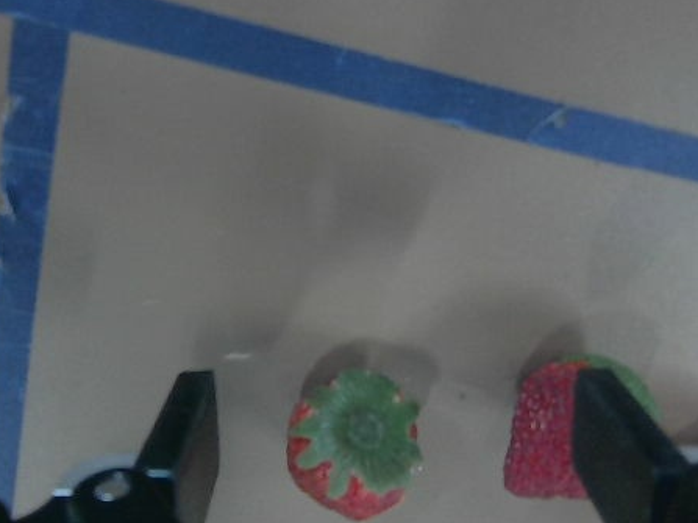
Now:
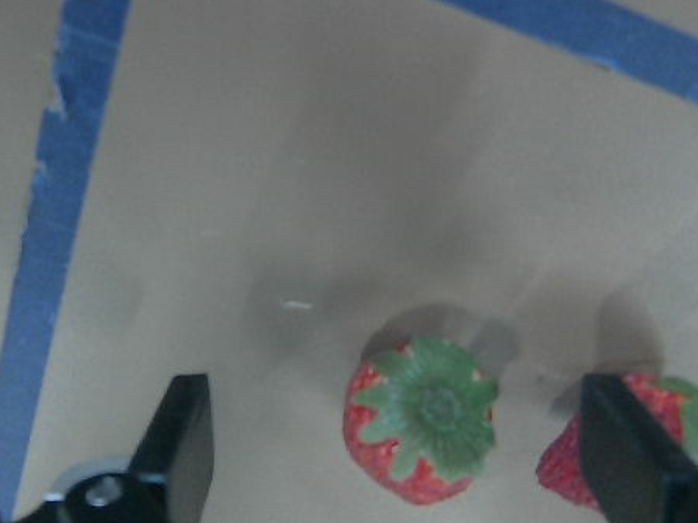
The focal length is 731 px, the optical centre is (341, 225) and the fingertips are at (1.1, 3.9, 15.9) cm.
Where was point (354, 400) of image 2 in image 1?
[292, 433]
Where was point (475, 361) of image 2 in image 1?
[395, 386]
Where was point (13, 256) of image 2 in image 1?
out of view
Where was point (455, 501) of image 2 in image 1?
[391, 512]
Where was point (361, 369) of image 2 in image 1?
[298, 404]
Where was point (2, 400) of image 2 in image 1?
out of view
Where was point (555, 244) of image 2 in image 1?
[449, 276]
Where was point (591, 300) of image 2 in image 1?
[490, 320]
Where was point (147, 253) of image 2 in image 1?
[98, 327]
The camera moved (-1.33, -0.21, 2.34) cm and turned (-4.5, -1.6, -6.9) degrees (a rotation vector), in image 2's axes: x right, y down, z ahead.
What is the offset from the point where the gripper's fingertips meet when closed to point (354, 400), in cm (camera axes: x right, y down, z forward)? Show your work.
Same point in image 1: (292, 433)
Lens distortion: small
With the camera's turn undone = (292, 433) rotated by (4.5, 1.6, 6.9) degrees = (292, 366)
Shift in x = 292 − 354 = -62 px
Pixels from centre = 292 − 341 = -49 px
Depth = (focal length × move right − pixels from centre × move ahead) ÷ shift = (731 × (-1.33) − (-49) × 2.34) ÷ (-62) = (-972.23 − (-114.66)) ÷ (-62) = -857.57 ÷ (-62) = 13.8 cm
Right of the camera = (x − centre x) × depth ÷ focal length = (354 − 341) × 13.8 ÷ 731 = 0.2 cm
Down from the camera = (y − centre y) × depth ÷ focal length = (400 − 225) × 13.8 ÷ 731 = 3.3 cm
Offset = (right, down, depth) − fingertips = (0.2, 3.3, 13.8) − (1.1, 3.9, 15.9) = (-0.9, -0.6, -2.1) cm
Between the fingers? yes
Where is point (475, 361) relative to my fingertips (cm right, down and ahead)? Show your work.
Same point in image 1: (395, 386)
Lens distortion: small
With the camera's turn undone = (395, 386) rotated by (4.5, 1.6, 6.9) degrees = (399, 334)
Shift in x = 399 − 475 = -76 px
Pixels from centre = 399 − 341 = 58 px
Depth = (focal length × move right − pixels from centre × move ahead) ÷ shift = (731 × (-1.33) − 58 × 2.34) ÷ (-76) = (-972.23 − 135.72) ÷ (-76) = -1107.95 ÷ (-76) = 14.6 cm
Right of the camera = (x − centre x) × depth ÷ focal length = (475 − 341) × 14.6 ÷ 731 = 2.7 cm
Down from the camera = (y − centre y) × depth ÷ focal length = (361 − 225) × 14.6 ÷ 731 = 2.7 cm
Offset = (right, down, depth) − fingertips = (2.7, 2.7, 14.6) − (1.1, 3.9, 15.9) = (1.6, -1.2, -1.3) cm
Between the fingers? maybe
